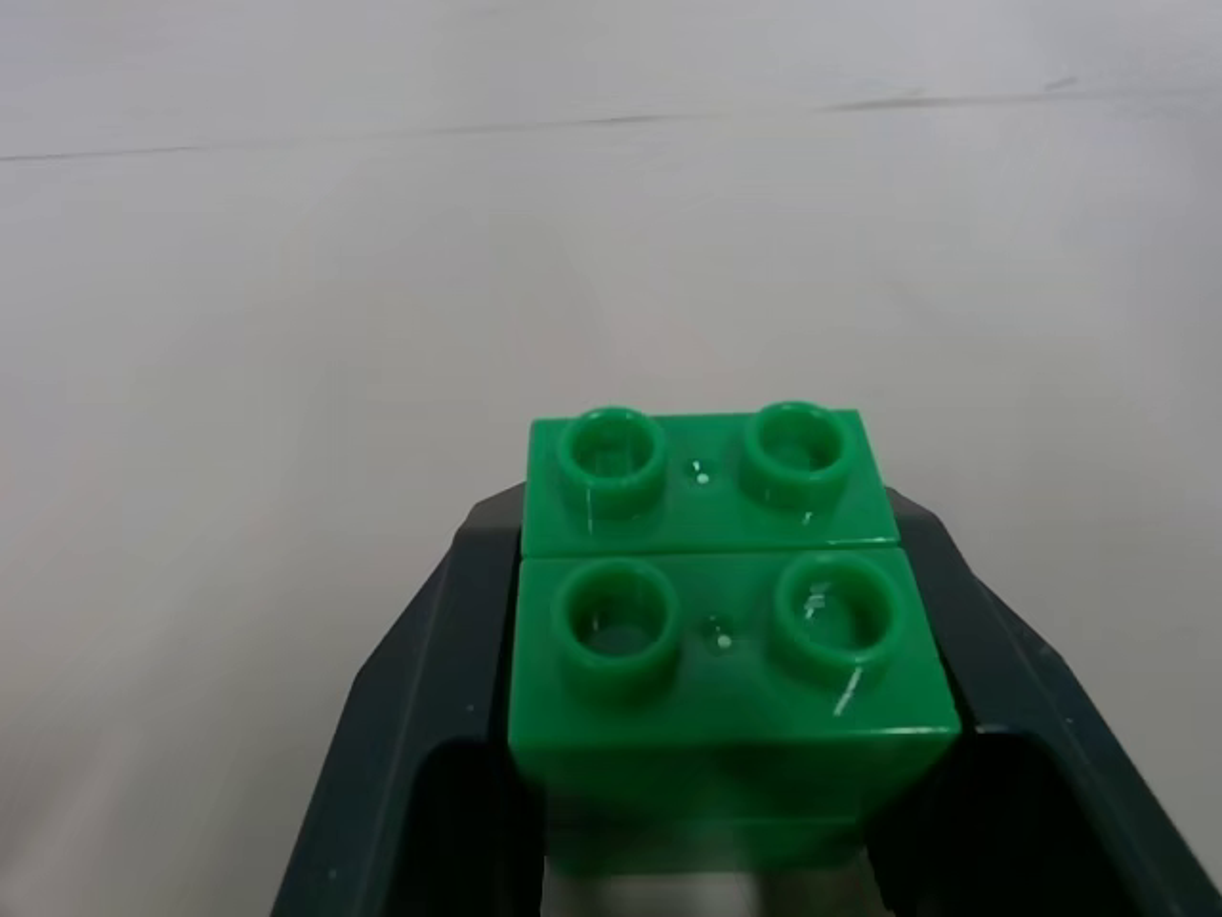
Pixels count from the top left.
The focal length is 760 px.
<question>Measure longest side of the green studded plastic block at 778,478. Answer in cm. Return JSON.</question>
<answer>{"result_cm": 3.4}</answer>
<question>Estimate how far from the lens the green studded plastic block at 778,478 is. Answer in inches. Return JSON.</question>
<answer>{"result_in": 2.7}</answer>
